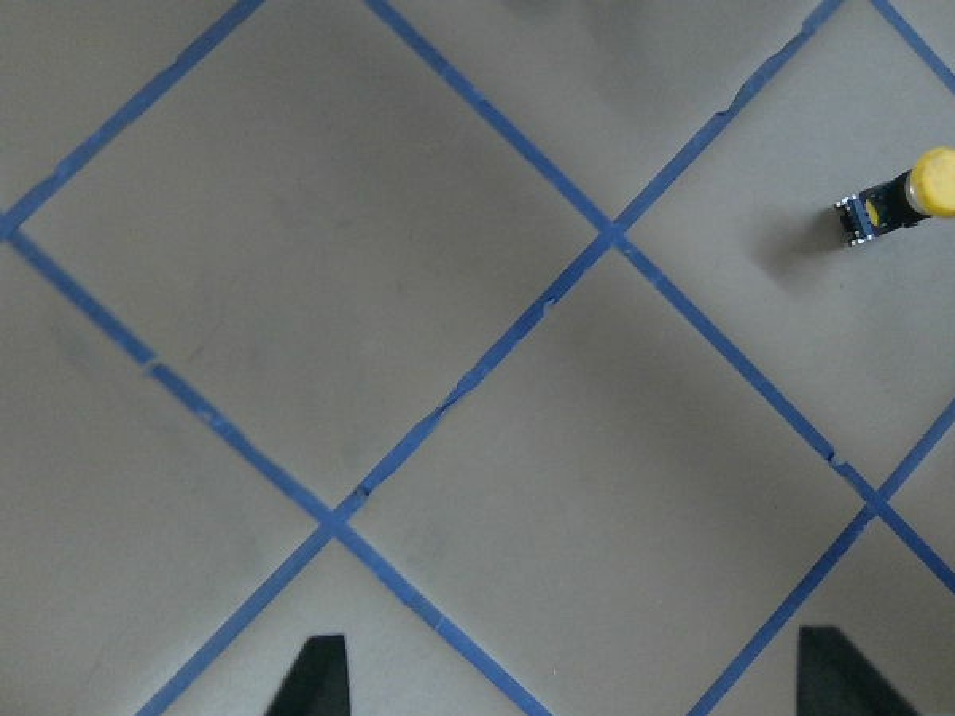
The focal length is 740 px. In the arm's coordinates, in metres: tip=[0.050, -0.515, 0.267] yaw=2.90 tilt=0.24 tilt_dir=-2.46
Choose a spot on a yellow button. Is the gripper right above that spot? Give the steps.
Yellow button: at (946, 182)
Going straight down, the gripper lands at: (467, 520)
Gap right in the image ≈ 0.256 m
Gap up in the image ≈ 0.181 m
Image right, in the arm's axes = (cos(yaw), sin(yaw)) = (cos(2.90), sin(2.90)) = (-0.971, 0.239)
Image up, in the arm's axes = (-sin(yaw), cos(yaw)) = (-0.239, -0.971)
Move = gap right · image right + gap up · image up = 0.256 · (-0.971, 0.239) + 0.181 · (-0.239, -0.971) = (-0.292, -0.115) m
New position = tip + move = (0.050, -0.515) + (-0.292, -0.115) = (-0.242, -0.630) m
Distance to move = √((-0.292)² + (-0.115)²) = 0.314 m
Lined up (within 0.02 m)? 0.314 ≥ 0.02, so no
